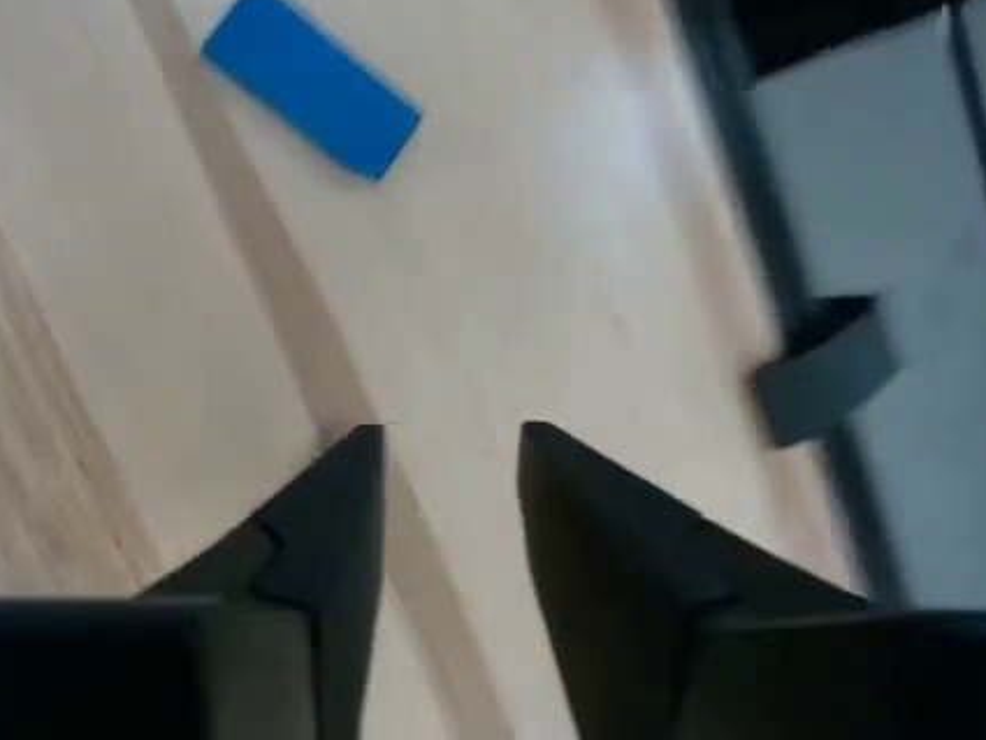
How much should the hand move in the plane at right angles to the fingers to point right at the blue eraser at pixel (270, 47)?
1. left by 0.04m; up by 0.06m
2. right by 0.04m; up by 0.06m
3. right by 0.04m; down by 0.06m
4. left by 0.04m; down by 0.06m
1.
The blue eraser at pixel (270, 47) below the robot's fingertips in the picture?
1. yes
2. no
2.
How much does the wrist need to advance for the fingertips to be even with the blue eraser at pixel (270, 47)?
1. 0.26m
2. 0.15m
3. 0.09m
3.
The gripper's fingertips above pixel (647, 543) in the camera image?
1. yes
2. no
1.
